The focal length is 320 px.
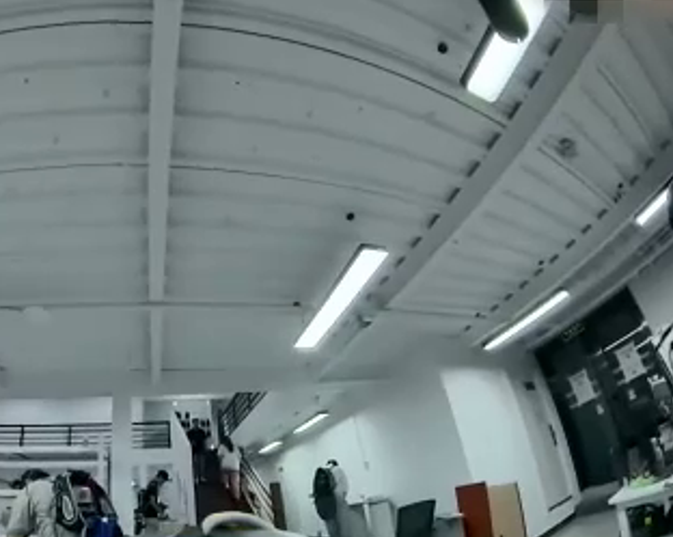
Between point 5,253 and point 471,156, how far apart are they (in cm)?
318.5

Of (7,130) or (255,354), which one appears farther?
(255,354)

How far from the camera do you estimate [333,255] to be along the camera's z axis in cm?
271.6

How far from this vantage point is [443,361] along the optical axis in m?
4.298

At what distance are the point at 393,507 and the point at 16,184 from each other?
5.349 metres

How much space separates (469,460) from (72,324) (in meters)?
4.463

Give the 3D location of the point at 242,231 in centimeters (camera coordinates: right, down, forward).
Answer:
(-61.2, -26.5, 220.8)

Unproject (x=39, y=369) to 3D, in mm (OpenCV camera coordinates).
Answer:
(-3251, 974, 2496)

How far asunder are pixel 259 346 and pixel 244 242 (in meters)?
1.634

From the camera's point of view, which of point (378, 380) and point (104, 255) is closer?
point (104, 255)

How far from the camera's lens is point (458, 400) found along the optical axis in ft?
13.067

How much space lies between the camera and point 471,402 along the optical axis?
4063mm

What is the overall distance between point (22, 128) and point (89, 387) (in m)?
2.945

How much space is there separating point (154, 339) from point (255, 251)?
1.216m

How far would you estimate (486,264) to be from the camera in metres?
3.487

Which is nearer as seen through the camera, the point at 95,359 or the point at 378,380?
the point at 95,359

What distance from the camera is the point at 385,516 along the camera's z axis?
12.500 feet

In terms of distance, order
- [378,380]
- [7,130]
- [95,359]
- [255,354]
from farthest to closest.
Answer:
[378,380] → [255,354] → [95,359] → [7,130]

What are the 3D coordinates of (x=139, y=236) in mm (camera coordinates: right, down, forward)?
(-1237, -276, 1901)

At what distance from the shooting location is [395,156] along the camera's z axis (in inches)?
85.34

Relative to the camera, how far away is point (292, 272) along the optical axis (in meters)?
2.718

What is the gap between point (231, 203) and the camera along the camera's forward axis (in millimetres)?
2012

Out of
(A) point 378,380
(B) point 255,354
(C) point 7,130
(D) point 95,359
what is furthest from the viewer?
(A) point 378,380
